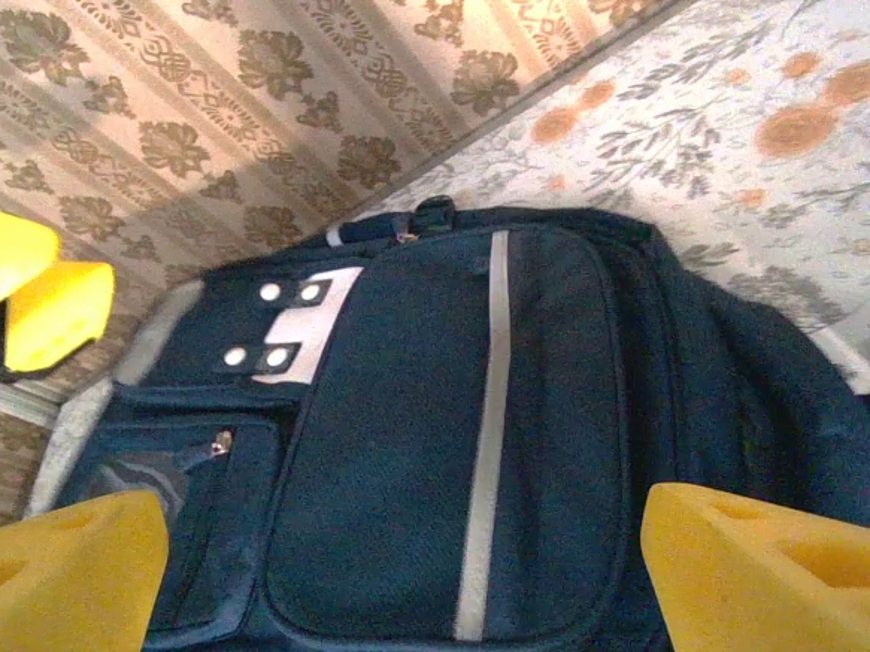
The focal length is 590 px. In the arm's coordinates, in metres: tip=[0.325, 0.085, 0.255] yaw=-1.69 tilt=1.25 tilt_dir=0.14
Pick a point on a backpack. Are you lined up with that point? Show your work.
Backpack: at (400, 427)
Spot straight below the gripper: below the image
Error right in the image ≈ -0.098 m
Error up in the image ≈ 0.104 m
Image right, in the arm's axes = (cos(yaw), sin(yaw)) = (cos(-1.69), sin(-1.69)) = (-0.119, -0.993)
Image up, in the arm's axes = (-sin(yaw), cos(yaw)) = (0.993, -0.119)
Move = error right × image right + error up × image up = -0.098 × (-0.119, -0.993) + 0.104 × (0.993, -0.119) = (0.115, 0.085) m
Goal = tip + move = (0.325, 0.085) + (0.115, 0.085) = (0.440, 0.170) m
Length of the move = √(0.115² + 0.085²) = 0.143 m
Lined up (within 0.02 m)? 0.143 ≥ 0.02, so no
